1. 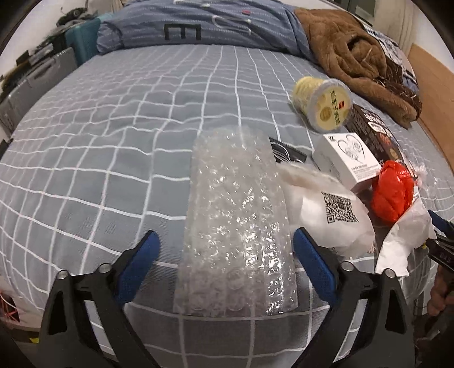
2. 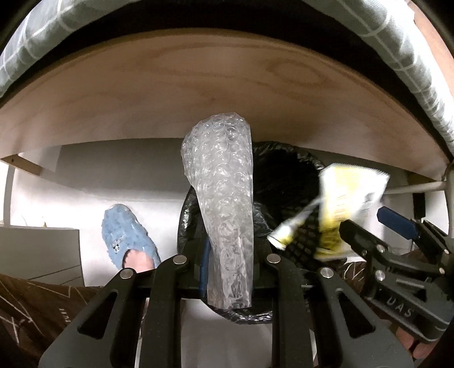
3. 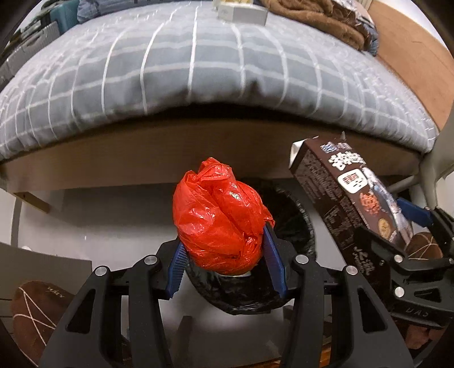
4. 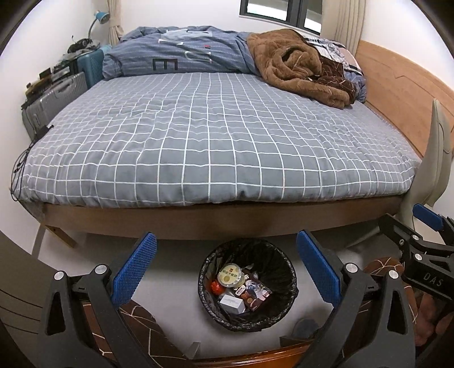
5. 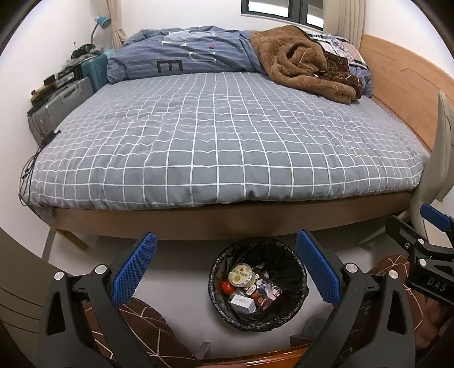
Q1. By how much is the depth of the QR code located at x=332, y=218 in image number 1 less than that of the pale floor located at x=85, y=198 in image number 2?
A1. 330 millimeters.

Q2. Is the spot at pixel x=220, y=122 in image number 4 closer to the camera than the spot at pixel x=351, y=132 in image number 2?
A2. Nope.

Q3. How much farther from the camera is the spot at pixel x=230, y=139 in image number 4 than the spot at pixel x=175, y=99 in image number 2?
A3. 216 millimeters.

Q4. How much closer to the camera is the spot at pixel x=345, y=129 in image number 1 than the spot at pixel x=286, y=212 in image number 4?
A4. 178 millimeters.

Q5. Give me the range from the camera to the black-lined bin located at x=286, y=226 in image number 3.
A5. 409 millimeters.

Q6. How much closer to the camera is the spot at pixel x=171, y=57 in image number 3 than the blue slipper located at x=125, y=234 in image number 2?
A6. 266 millimeters.

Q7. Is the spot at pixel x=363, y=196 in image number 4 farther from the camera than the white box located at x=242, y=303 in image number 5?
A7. Nope.

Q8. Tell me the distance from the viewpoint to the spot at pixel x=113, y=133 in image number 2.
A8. 208 millimeters.

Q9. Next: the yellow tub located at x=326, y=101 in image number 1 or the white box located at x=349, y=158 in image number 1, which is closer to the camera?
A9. The white box.

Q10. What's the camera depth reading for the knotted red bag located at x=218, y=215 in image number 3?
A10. 92 millimeters.

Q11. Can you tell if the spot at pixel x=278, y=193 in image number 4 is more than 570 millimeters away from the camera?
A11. Nope.

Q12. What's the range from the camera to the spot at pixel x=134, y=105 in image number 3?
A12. 146 millimeters.

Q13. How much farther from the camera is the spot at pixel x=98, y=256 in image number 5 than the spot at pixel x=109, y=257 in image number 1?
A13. 563 millimeters.

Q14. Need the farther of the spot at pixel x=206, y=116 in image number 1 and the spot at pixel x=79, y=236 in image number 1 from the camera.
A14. The spot at pixel x=206, y=116 in image number 1.

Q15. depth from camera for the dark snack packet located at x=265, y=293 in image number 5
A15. 498 millimeters.

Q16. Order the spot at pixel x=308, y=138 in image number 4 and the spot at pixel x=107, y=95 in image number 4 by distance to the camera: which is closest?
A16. The spot at pixel x=308, y=138 in image number 4.

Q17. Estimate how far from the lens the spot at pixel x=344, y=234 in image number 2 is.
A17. 118 millimeters.

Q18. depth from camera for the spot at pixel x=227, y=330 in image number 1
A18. 90 millimeters.

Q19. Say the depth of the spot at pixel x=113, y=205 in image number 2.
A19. 435 millimeters.

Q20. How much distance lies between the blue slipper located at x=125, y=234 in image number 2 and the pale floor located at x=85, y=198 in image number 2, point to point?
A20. 212 millimeters.

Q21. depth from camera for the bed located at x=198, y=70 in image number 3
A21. 133 millimeters.

